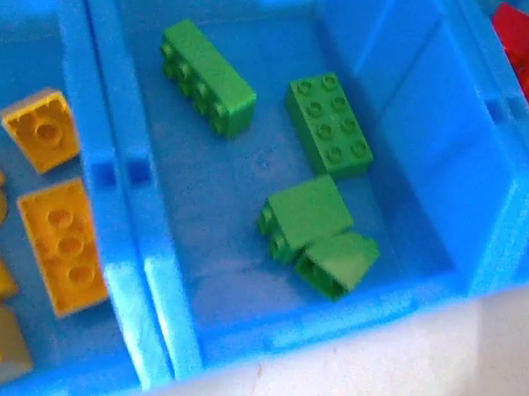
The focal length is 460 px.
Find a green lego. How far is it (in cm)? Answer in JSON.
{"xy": [205, 76], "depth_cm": 25.4}
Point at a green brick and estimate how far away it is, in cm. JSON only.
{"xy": [334, 143], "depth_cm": 27.1}
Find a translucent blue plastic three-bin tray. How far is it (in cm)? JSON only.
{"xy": [474, 207], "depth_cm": 20.2}
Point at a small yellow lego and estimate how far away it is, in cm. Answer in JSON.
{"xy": [39, 125], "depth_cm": 23.7}
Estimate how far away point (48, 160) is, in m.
0.245
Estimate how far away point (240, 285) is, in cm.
25.5
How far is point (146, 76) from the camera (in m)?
0.282
